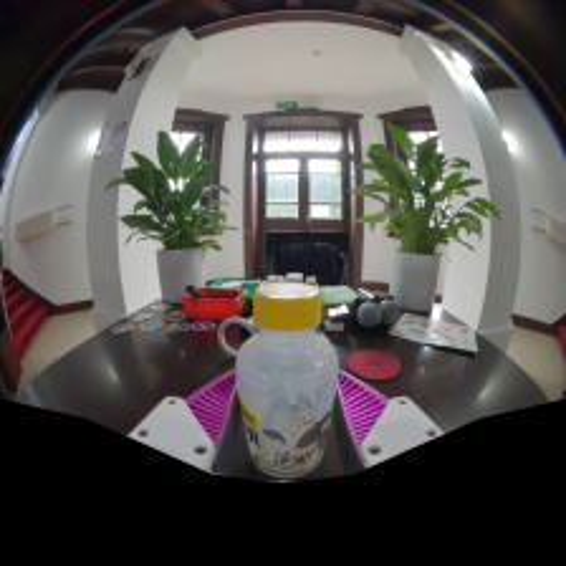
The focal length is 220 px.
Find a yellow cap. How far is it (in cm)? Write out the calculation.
Pixel: (289, 307)
Edges: (253, 304), (322, 304)
Span in pixels = 322 - 253 = 69 px
Actual span ≈ 3.2 cm
Distance = focal length × actual span / span in pixels = 220 × 3.2 / 69 = 10.2 cm
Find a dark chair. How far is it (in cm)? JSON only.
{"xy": [307, 256], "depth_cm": 102.5}
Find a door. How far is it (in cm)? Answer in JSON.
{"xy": [304, 198], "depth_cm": 356.6}
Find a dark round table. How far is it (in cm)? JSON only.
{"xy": [114, 375], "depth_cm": 24.8}
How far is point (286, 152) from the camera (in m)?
3.371
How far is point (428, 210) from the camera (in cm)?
49.4
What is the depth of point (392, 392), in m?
0.244
